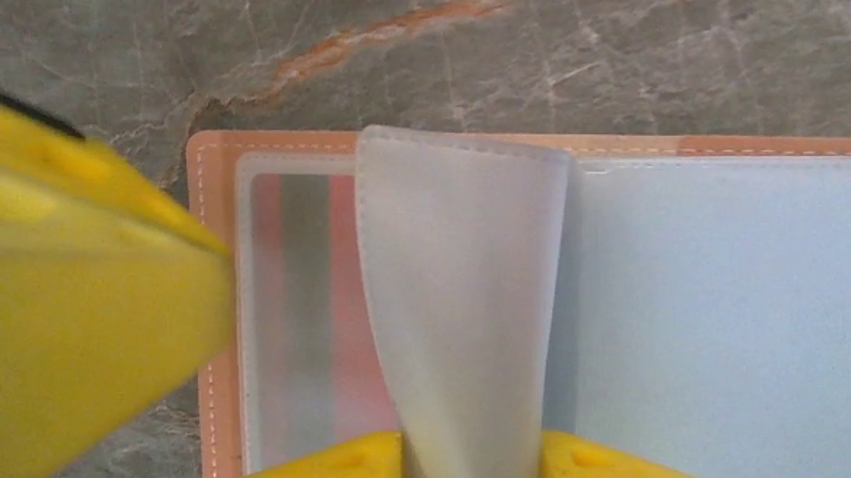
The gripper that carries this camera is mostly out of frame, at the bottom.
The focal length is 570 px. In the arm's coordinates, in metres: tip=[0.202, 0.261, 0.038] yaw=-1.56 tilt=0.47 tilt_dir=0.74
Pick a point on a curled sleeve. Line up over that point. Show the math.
Curled sleeve: pixel (457, 277)
Spot straight below the gripper: (484, 437)
Error right in the picture ≈ -0.008 m
Error up in the picture ≈ 0.027 m
Picture right, in the arm's axes = (cos(yaw), sin(yaw)) = (cos(-1.56), sin(-1.56)) = (0.011, -1.000)
Picture up, in the arm's axes = (-sin(yaw), cos(yaw)) = (1.000, 0.011)
Move = error right × picture right + error up × picture up = -0.008 × (0.011, -1.000) + 0.027 × (1.000, 0.011) = (0.027, 0.008) m
New position = tip + move = (0.202, 0.261) + (0.027, 0.008) = (0.229, 0.269) m
Distance to move = √(0.027² + 0.008²) = 0.028 m
Lined up before the move (within 0.02 m)? 0.028 ≥ 0.02, so no
